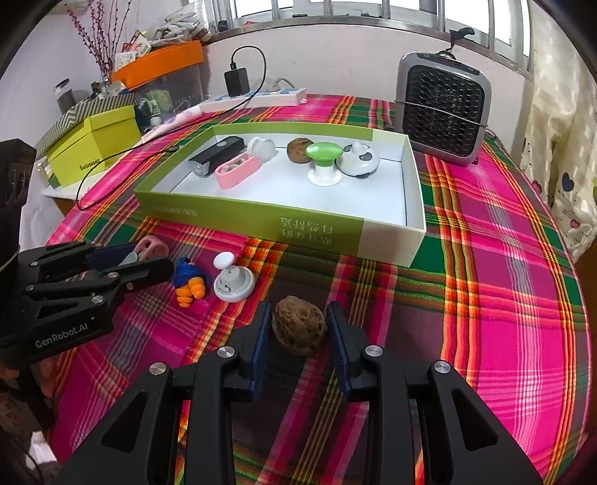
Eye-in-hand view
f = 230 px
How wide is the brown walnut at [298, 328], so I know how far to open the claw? roughly 0.031 metres
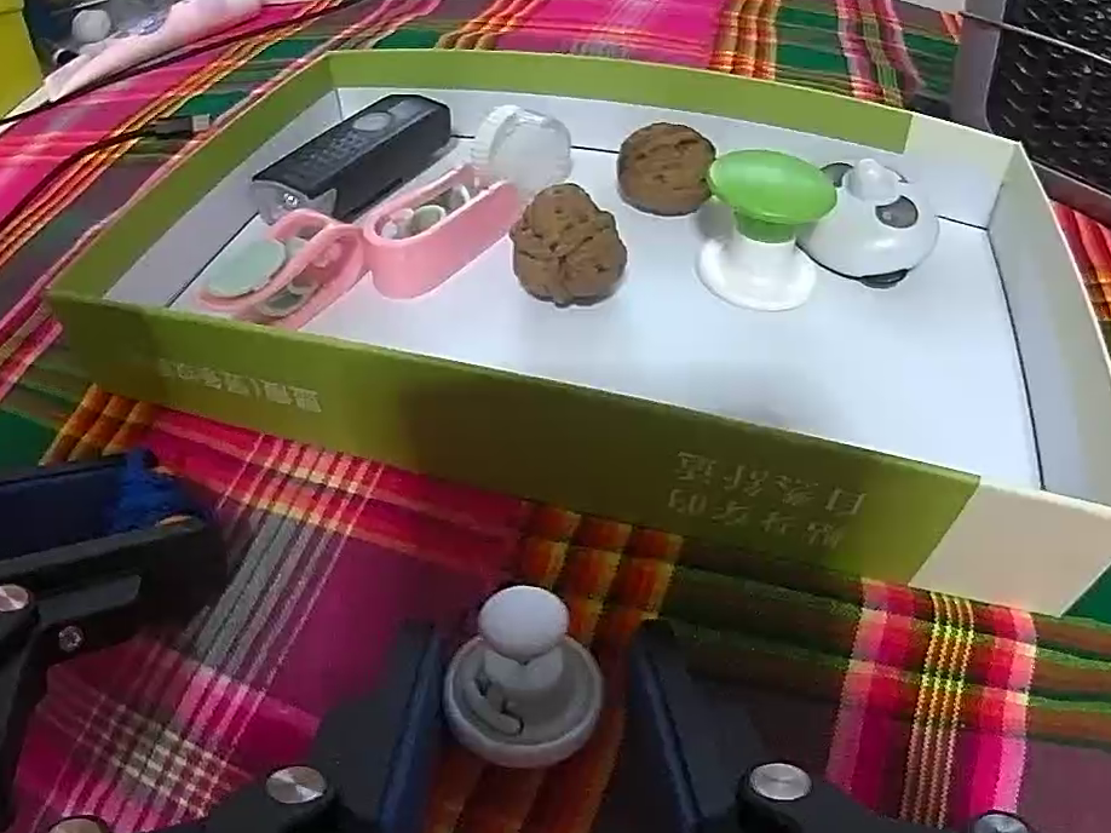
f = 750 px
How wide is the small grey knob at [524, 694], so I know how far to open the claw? roughly 0.025 metres
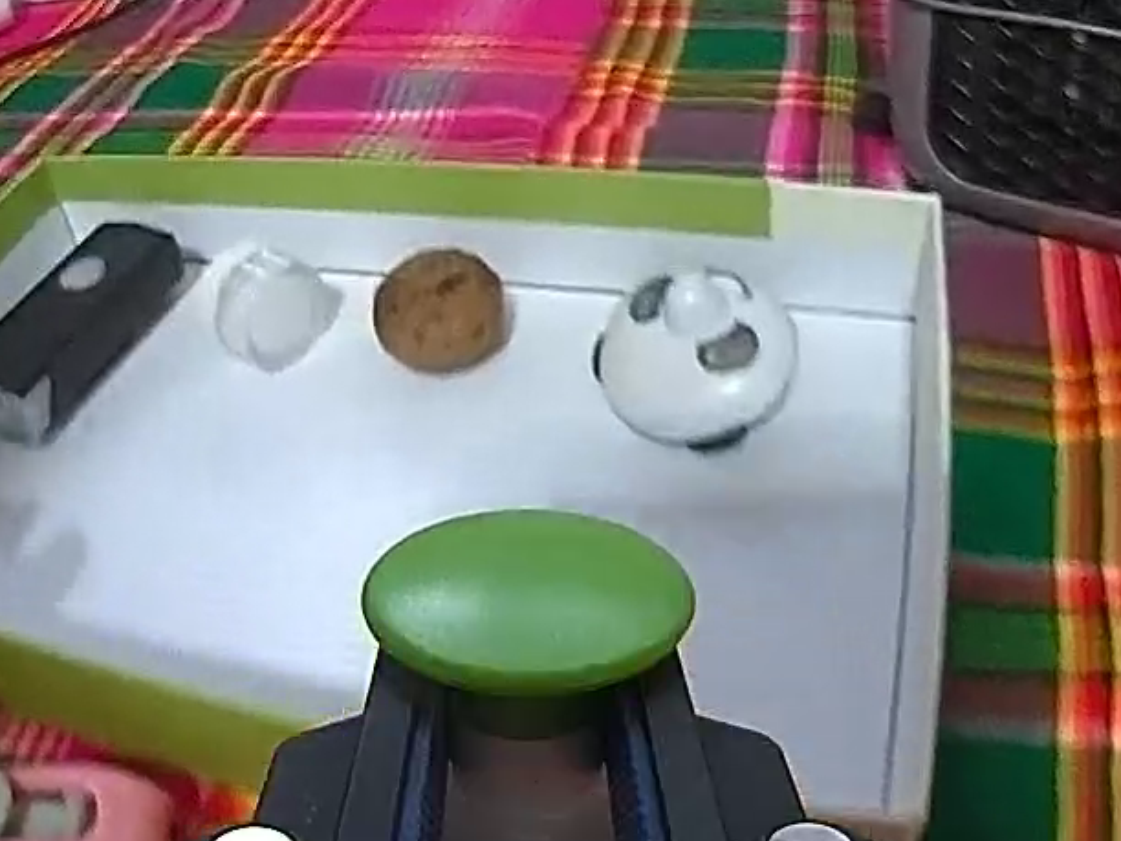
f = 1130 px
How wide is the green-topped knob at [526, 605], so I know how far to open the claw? roughly 0.033 metres
